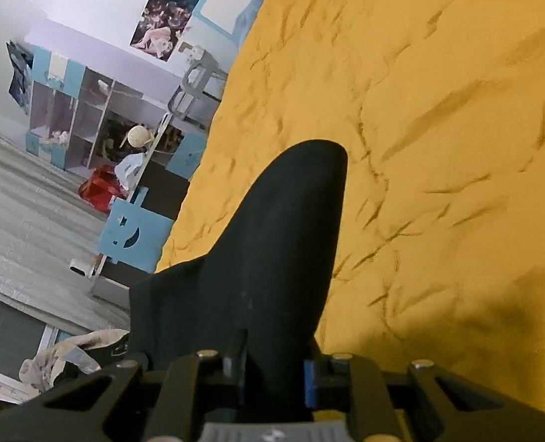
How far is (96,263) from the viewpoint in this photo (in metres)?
2.30

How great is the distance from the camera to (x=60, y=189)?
2.60m

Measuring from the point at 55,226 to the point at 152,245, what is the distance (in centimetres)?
100.4

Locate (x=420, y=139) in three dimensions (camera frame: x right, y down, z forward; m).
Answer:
(0.168, -0.096, 0.403)

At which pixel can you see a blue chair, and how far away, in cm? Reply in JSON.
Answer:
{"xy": [135, 235], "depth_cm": 205.7}

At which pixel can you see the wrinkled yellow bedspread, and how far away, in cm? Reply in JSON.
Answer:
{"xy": [503, 116], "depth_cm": 30.2}

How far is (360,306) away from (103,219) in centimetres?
274.0

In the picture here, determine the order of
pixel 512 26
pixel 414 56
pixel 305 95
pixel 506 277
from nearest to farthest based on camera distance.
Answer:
1. pixel 506 277
2. pixel 512 26
3. pixel 414 56
4. pixel 305 95

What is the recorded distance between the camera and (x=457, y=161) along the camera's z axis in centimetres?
33.8

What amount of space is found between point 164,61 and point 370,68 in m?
1.83

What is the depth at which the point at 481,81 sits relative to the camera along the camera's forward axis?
34.3 centimetres

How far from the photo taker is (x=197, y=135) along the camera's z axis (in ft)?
6.63

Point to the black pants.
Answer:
(279, 245)

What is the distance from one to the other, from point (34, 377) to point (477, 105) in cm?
257.0

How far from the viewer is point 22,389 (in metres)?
2.01

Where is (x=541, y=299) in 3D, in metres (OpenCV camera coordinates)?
(0.183, 0.049, 0.204)

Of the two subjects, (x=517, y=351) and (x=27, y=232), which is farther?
(x=27, y=232)

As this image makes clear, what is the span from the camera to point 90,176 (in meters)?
2.76

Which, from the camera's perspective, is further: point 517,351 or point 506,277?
point 506,277

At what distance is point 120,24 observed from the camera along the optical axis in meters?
1.86
